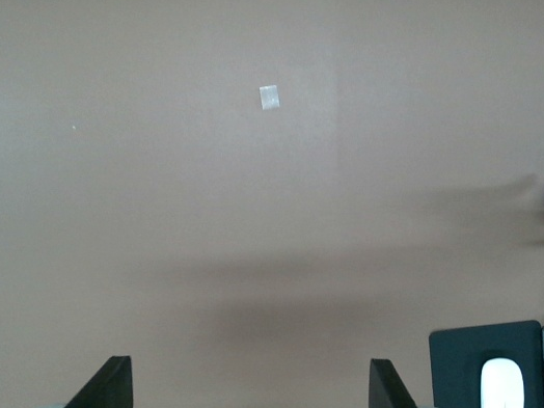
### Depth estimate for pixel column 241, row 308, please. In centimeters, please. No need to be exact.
59 cm

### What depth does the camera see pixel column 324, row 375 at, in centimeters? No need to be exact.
59 cm

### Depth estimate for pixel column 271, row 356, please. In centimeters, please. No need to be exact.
59 cm

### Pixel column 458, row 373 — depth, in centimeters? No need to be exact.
58 cm

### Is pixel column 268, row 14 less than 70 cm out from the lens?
yep

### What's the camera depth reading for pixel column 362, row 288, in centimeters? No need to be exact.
58 cm

